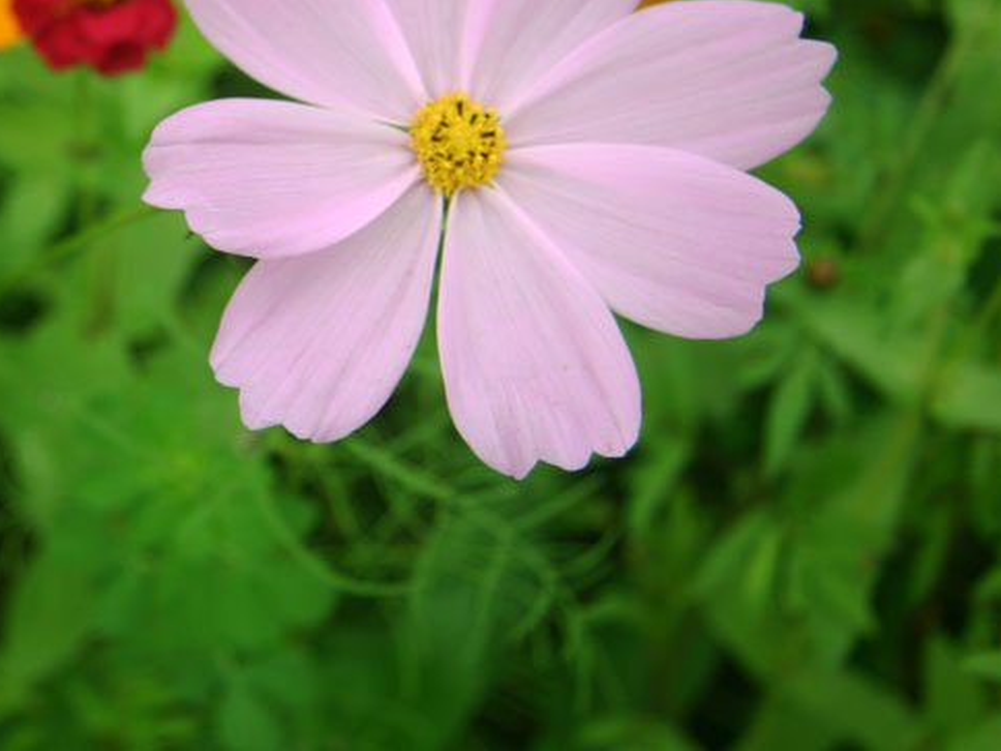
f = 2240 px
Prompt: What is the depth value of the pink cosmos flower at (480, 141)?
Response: I'd say 25.7 cm.

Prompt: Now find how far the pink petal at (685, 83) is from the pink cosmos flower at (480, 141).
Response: I get 2.4 cm.

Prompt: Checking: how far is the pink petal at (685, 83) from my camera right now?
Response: The depth is 24.9 cm.

